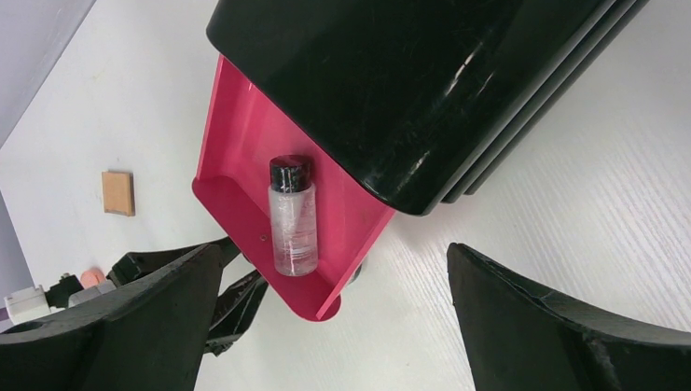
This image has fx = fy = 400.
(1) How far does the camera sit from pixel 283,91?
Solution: It's roughly 0.232 meters from the lens.
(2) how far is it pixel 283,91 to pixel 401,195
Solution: Best guess: 0.091 meters.
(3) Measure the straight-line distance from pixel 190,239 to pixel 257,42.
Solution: 0.394 meters or so.
